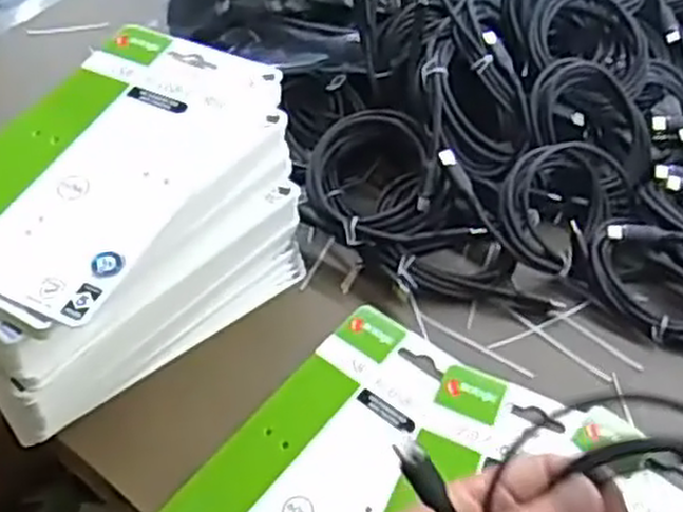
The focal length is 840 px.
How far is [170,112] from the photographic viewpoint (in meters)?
0.414

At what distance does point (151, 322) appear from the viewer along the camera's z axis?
1.407 ft

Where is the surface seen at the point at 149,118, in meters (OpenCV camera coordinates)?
(-0.096, -0.068, 0.409)

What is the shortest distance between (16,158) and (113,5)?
31.4 centimetres

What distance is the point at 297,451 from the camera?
0.423m

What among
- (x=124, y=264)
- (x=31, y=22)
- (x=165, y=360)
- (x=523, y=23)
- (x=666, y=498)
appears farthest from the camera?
(x=31, y=22)

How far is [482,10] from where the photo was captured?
53.1cm

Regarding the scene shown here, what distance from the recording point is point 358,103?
0.547 meters

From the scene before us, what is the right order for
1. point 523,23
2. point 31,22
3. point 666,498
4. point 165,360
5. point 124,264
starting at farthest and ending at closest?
point 31,22 → point 523,23 → point 165,360 → point 666,498 → point 124,264

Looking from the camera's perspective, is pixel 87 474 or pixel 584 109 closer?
pixel 87 474

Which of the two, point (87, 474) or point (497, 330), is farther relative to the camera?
point (497, 330)

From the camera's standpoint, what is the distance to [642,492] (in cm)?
40.5

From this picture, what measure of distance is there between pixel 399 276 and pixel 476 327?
2.03 inches

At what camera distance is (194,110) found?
0.416m

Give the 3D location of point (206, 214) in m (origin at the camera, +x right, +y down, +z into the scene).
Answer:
(-0.067, -0.021, 0.410)

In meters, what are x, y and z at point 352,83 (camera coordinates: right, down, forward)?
(0.007, -0.114, 0.549)

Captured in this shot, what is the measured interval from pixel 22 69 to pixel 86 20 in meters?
0.071

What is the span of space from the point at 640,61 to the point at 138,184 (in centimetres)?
33.5

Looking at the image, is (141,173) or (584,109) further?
(584,109)

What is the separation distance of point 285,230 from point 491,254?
0.404ft

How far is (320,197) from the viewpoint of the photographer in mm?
499

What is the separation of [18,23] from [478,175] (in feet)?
1.275

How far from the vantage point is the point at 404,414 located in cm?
43.5
